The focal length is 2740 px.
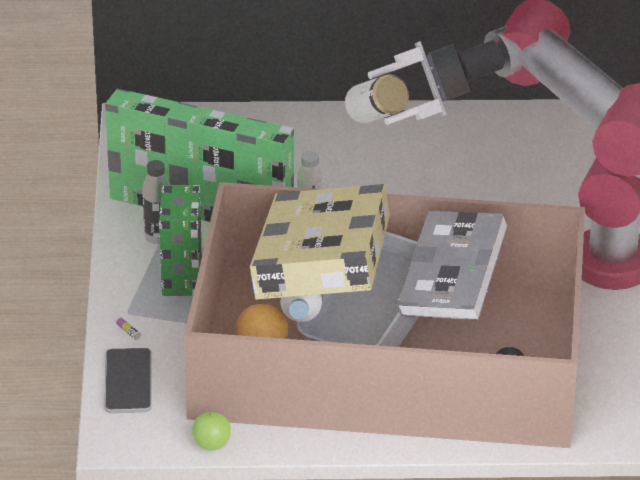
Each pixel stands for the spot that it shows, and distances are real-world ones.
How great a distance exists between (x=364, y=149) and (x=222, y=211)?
1.518 feet

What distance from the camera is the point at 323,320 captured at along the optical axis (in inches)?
173.82

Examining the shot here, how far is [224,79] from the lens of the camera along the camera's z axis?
495.6cm

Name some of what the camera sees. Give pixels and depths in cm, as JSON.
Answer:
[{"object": "bottle", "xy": [153, 199], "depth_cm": 458.7}, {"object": "box", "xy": [191, 148], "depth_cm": 461.4}]

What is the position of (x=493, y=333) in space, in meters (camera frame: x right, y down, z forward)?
(0.283, 0.152, 4.455)

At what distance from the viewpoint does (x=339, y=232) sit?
4.286 metres

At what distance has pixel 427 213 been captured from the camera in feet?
14.446

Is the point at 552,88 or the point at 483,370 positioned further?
the point at 552,88

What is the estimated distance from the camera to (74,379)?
5387 millimetres

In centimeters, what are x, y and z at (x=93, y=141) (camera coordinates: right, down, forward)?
(-50.0, -21.7, 603.3)

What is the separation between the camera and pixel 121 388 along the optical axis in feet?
14.212

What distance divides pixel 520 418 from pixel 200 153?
2.538ft

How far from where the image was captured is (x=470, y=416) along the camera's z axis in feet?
13.843

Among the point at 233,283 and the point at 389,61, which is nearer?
the point at 233,283

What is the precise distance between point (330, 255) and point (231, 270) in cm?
40.9

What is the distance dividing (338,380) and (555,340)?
430 millimetres

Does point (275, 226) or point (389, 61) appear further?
point (389, 61)

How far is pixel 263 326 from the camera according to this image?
4.313 m
